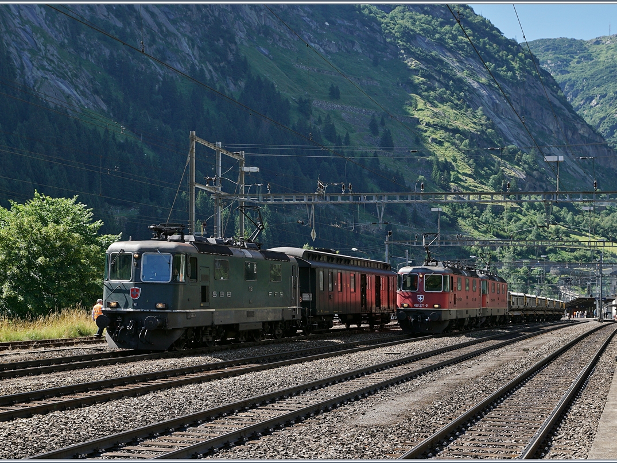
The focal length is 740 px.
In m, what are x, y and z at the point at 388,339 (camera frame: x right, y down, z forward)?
(3.19, 4.32, 29.61)

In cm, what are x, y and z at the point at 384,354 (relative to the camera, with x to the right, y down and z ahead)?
(225, 366, 2206)

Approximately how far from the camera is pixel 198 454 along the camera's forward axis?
356 inches

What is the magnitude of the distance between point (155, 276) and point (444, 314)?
16.7 meters

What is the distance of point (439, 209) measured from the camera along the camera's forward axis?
57.8 m

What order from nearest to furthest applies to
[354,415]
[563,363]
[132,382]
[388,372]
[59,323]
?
[354,415], [132,382], [388,372], [563,363], [59,323]

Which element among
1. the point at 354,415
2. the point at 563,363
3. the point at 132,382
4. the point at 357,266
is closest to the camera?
the point at 354,415

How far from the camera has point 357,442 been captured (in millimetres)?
9675

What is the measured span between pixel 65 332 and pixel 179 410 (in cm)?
1698

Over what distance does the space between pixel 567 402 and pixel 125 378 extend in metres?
8.39

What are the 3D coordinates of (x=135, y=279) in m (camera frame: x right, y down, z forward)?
(-4.77, 1.32, 20.35)

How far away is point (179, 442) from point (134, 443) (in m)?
0.59

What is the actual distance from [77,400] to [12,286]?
26449 millimetres

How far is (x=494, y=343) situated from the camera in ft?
94.2

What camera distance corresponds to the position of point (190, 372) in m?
16.6

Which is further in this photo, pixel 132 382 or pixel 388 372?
pixel 388 372

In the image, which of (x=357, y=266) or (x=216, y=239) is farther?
(x=357, y=266)

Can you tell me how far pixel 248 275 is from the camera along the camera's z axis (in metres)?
23.9

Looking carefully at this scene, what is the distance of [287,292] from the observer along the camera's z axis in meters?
26.8

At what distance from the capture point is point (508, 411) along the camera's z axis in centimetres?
1248

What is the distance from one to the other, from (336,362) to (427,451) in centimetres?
1000

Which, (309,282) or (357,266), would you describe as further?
(357,266)

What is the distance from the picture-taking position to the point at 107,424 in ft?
34.4
